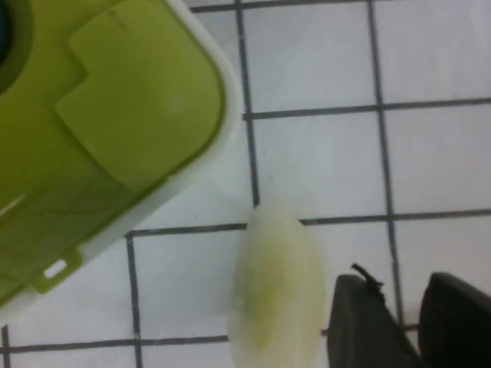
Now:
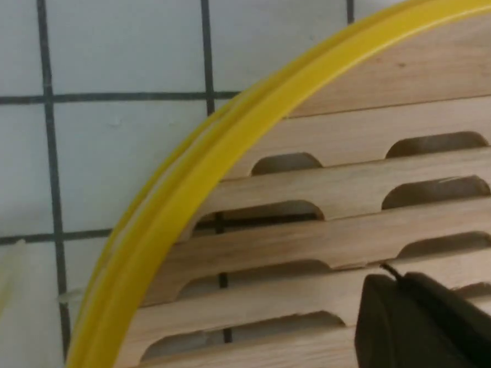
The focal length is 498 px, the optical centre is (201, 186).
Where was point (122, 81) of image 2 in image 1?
out of view
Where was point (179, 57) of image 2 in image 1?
out of view
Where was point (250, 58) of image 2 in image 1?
out of view
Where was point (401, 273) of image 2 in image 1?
on the gripper
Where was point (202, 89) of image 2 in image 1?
out of view
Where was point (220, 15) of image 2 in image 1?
out of view
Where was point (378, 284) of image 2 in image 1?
on the gripper
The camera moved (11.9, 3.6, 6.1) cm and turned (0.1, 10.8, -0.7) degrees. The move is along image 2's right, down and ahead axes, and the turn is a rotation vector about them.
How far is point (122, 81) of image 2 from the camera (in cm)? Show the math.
In image 1: out of view, so can't triangulate
Estimated depth ≈ 14.9 cm
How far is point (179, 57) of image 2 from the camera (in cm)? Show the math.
In image 1: out of view, so can't triangulate
Estimated depth ≈ 15.2 cm
